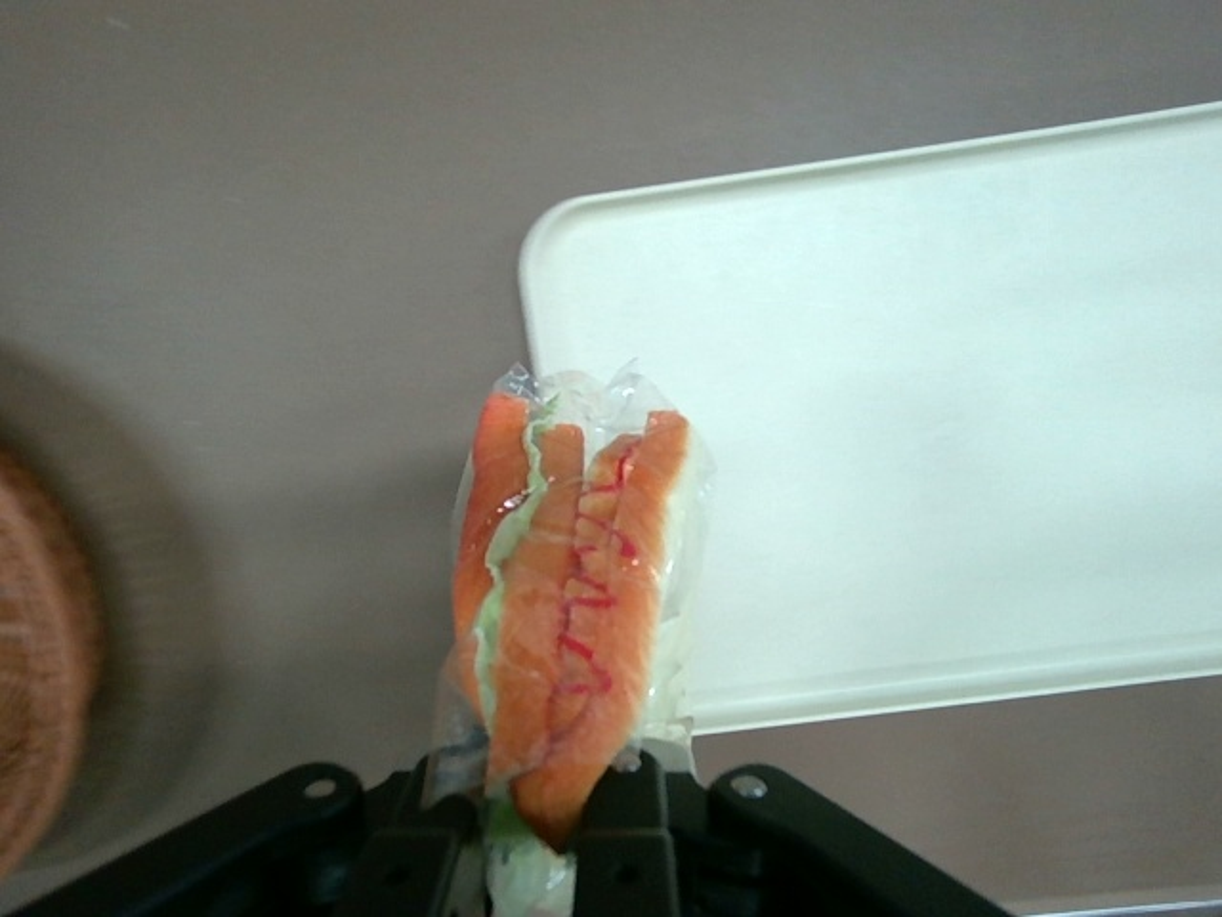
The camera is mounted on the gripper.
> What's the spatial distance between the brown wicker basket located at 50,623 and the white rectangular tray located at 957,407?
About 421 millimetres.
